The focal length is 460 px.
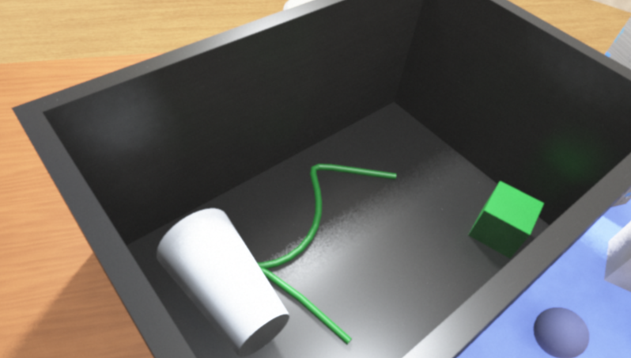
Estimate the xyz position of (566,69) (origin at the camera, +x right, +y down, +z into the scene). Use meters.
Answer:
(0.204, -0.089, 0.378)

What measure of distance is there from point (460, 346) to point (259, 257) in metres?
0.236

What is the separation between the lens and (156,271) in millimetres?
395

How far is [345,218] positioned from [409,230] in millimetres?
62

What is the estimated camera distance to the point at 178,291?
1.266 ft

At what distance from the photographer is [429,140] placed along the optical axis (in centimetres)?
52.5

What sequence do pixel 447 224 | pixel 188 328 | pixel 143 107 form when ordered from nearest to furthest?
1. pixel 143 107
2. pixel 188 328
3. pixel 447 224

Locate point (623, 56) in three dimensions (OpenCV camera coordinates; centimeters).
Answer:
(28.0, -11.1, 42.3)

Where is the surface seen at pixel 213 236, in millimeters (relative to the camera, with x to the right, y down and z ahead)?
(-78, 44, 351)

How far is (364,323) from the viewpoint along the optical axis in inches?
15.06

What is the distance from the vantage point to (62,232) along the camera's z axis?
415 mm

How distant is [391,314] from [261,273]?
0.119 m

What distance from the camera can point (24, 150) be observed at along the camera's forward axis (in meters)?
0.470

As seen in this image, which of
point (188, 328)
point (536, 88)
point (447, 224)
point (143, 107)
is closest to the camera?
point (143, 107)

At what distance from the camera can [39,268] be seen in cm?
39.1

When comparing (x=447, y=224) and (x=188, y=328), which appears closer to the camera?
(x=188, y=328)

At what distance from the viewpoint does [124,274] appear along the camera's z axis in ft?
0.699

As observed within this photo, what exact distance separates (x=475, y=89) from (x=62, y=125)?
365 millimetres

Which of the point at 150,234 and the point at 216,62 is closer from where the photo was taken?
the point at 216,62

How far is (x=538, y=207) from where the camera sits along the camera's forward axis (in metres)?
0.422

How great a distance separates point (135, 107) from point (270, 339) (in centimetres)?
19.7

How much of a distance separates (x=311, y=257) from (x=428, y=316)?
0.112 m

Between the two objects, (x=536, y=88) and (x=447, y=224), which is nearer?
(x=536, y=88)
